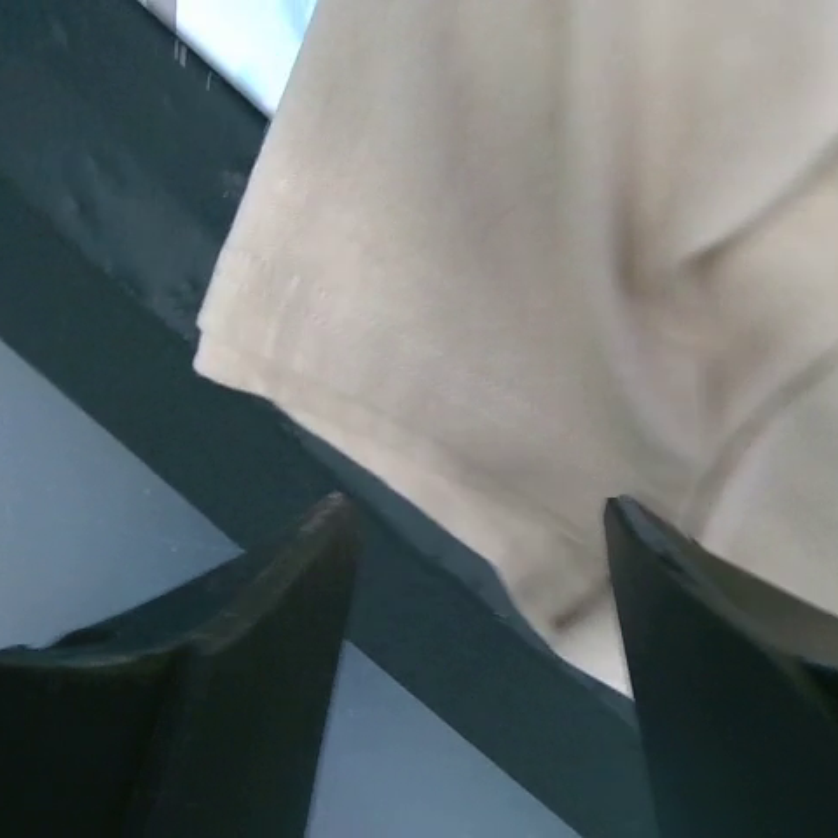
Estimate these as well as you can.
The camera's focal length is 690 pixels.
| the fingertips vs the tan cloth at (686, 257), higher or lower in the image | Lower |
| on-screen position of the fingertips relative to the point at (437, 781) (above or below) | Above |
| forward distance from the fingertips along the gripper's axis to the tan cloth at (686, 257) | 37 mm |
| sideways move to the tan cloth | Right 43 mm |
